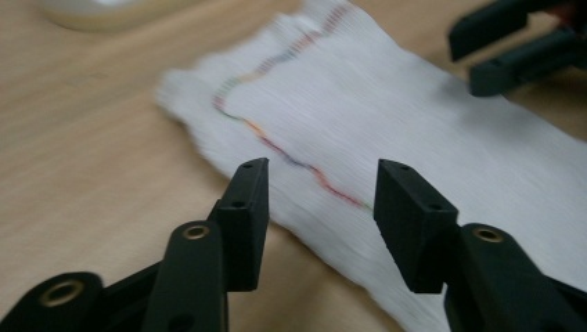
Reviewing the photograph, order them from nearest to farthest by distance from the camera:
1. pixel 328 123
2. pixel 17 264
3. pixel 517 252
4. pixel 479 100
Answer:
pixel 517 252
pixel 17 264
pixel 328 123
pixel 479 100

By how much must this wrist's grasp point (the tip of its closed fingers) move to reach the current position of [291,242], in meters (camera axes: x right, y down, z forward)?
(-0.011, 0.025, 0.015)

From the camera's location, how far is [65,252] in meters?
0.12

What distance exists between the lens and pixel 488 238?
65 millimetres

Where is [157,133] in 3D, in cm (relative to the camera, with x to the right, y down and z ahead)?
(-6.8, -1.6, 15.0)

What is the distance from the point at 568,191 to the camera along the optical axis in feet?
0.52

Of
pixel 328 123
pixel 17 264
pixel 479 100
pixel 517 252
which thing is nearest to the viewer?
pixel 517 252

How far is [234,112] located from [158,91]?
0.04 m

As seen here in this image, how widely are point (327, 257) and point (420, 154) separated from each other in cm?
7.9

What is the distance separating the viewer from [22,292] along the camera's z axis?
0.11 metres

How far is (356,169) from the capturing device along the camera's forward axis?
0.490ft

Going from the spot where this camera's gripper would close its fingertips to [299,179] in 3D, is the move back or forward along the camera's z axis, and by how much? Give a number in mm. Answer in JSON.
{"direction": "forward", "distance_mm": 30}

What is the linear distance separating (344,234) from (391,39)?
0.15 meters

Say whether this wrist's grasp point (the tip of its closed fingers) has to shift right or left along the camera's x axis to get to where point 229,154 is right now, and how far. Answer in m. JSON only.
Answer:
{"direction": "left", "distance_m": 0.041}

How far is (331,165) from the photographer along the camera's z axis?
14.9 centimetres

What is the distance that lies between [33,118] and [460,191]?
0.702ft

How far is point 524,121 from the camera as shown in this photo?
0.18 meters

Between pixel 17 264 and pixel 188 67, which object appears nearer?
pixel 17 264

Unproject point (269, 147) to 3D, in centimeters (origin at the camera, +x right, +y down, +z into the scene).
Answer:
(-1.2, -1.0, 15.1)

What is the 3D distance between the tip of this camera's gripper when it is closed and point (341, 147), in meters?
0.05

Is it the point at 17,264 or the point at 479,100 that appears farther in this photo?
the point at 479,100

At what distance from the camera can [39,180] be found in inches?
5.09

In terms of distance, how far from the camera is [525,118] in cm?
18.5

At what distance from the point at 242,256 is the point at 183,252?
0.02 metres

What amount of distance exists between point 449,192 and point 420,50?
0.12 m

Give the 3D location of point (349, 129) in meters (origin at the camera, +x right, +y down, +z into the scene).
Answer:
(0.030, -0.020, 0.162)
